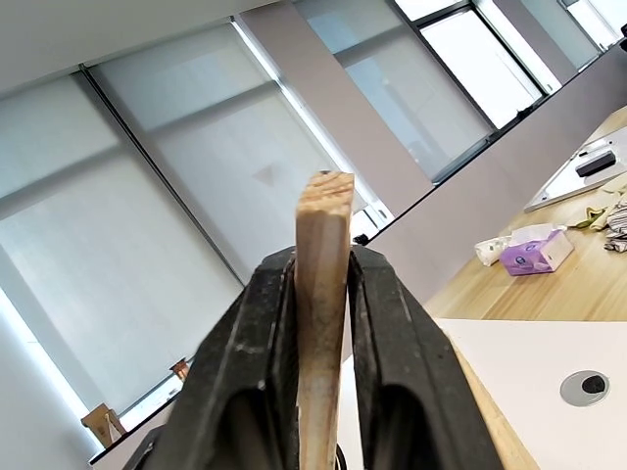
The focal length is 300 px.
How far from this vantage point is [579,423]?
1.135ft

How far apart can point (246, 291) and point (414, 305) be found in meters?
0.040

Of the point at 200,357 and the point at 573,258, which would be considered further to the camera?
the point at 573,258

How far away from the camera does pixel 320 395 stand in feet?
0.303

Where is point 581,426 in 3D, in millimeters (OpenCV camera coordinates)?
(306, 211, 341)

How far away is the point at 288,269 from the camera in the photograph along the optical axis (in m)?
0.081

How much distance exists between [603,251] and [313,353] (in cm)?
78.7

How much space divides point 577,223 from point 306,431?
95.3 cm

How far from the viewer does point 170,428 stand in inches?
1.90

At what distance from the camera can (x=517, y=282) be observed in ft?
2.419

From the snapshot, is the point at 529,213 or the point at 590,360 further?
the point at 529,213

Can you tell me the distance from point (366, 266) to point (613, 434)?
0.427 metres

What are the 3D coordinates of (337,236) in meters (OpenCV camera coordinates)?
(0.005, -0.002, 0.074)

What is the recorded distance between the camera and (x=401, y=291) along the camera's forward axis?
71 millimetres

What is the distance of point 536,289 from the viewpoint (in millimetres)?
659

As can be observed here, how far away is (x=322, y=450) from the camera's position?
0.335ft

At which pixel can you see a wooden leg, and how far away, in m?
(323, 226), 0.074 m

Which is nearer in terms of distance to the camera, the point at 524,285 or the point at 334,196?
the point at 334,196
